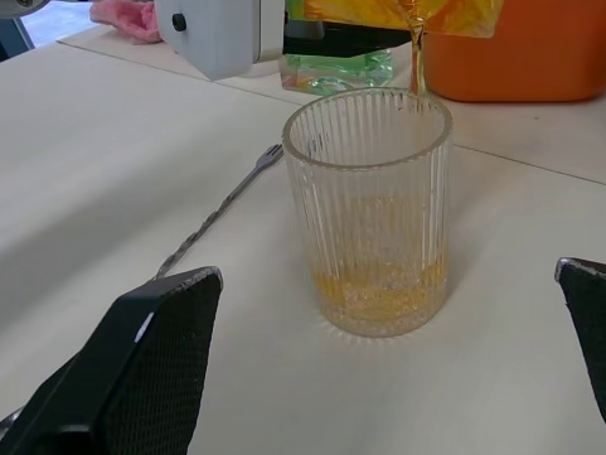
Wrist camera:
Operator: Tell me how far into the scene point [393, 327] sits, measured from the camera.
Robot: 8.9 in
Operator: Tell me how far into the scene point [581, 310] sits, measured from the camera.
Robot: 3.5 in
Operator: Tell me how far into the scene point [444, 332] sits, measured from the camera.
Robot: 9.0 in
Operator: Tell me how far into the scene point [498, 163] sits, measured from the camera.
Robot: 12.9 in
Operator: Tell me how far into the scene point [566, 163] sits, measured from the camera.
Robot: 12.3 in
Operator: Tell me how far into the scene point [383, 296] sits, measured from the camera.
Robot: 8.4 in
